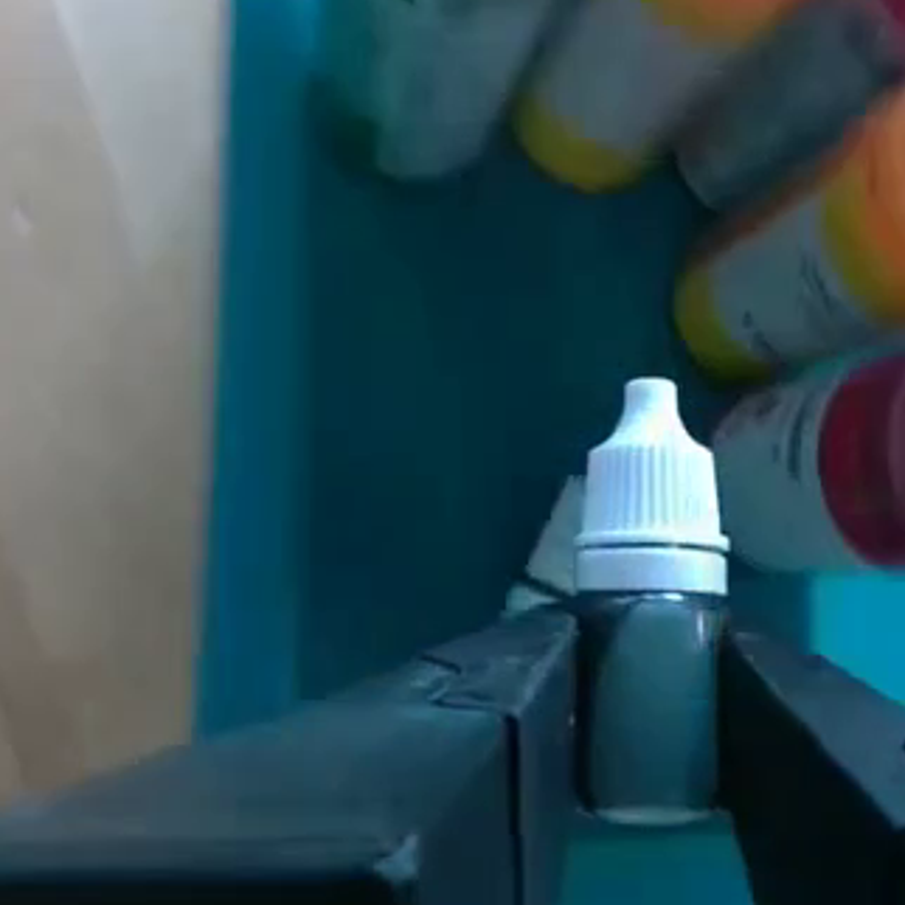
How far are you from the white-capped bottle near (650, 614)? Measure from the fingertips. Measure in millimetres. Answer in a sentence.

The gap from the gripper tips to the white-capped bottle near (650, 614) is around 16 millimetres.

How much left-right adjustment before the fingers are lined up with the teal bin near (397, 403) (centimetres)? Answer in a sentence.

Centering the tool tip on the teal bin near (397, 403) calls for a sideways translation of 4.4 centimetres to the left.

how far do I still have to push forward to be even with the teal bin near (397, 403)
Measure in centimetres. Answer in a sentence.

The gripper's remaining advance to be level with the teal bin near (397, 403) is 7.4 centimetres.

